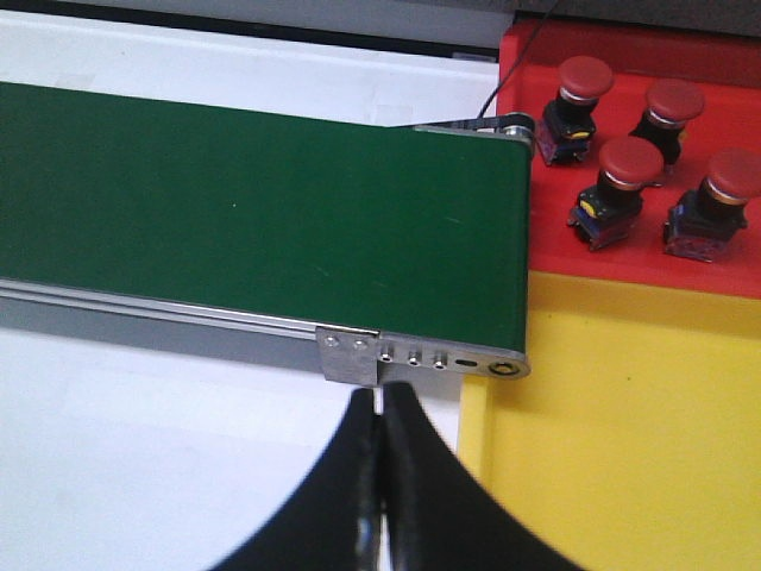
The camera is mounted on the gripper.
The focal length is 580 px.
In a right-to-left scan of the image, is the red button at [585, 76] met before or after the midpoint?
before
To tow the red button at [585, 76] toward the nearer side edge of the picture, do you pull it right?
yes
